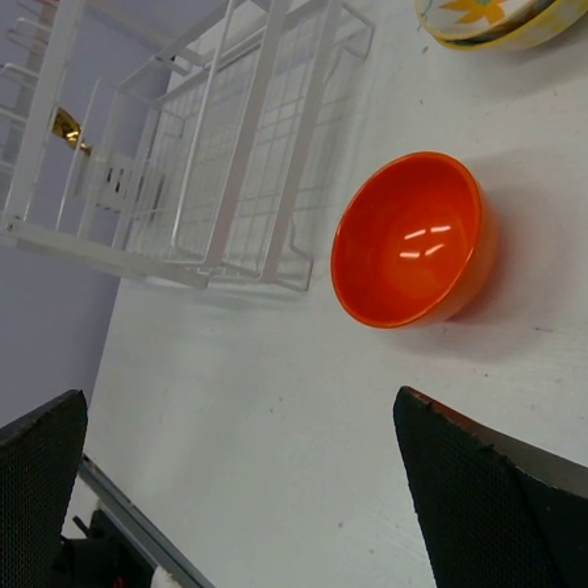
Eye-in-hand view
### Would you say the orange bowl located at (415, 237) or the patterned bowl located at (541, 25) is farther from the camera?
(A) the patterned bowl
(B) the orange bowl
(B) the orange bowl

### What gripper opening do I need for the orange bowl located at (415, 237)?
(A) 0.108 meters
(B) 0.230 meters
(A) 0.108 meters

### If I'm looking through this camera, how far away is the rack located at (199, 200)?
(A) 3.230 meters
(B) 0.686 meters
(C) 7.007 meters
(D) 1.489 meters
(B) 0.686 meters

